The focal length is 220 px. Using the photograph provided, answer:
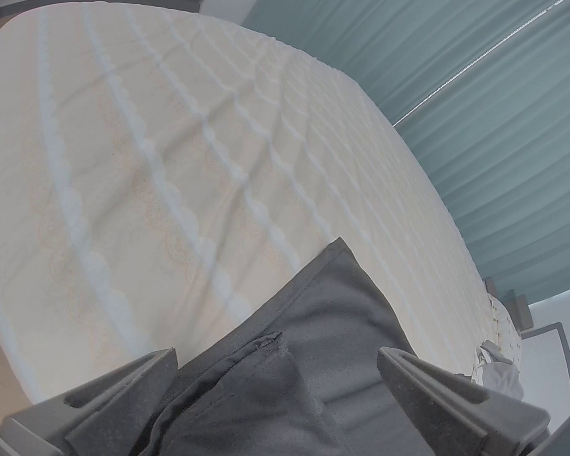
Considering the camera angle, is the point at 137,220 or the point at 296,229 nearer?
the point at 137,220

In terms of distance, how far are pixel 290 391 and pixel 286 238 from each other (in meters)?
0.139

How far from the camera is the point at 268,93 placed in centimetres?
35.4

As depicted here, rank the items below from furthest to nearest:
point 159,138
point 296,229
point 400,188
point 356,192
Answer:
point 400,188 → point 356,192 → point 296,229 → point 159,138

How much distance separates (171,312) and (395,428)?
0.284 metres

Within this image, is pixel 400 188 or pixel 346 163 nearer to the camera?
pixel 346 163

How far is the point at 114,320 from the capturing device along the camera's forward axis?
0.344ft

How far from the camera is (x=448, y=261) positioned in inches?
24.26

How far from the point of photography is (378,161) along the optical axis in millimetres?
550

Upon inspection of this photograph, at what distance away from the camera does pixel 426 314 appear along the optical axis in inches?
13.72

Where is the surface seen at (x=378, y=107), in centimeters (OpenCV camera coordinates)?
(65.4, -84.6, 137.4)

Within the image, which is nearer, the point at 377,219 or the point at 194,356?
the point at 194,356

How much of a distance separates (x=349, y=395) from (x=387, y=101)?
5.498 feet

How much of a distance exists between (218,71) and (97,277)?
34.1cm

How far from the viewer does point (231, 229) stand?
0.616ft

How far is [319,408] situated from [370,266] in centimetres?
19.7

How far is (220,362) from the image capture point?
128 millimetres

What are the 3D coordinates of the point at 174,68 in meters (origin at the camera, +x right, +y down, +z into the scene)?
(-0.146, -0.221, 0.244)

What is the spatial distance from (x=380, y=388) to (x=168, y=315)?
0.232 metres

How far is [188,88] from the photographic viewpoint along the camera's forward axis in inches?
9.43

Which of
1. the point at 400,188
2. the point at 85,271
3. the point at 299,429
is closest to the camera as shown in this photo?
the point at 85,271

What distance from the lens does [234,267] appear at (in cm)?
17.3

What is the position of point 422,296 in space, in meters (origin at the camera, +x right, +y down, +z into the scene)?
(0.263, 0.126, 0.366)
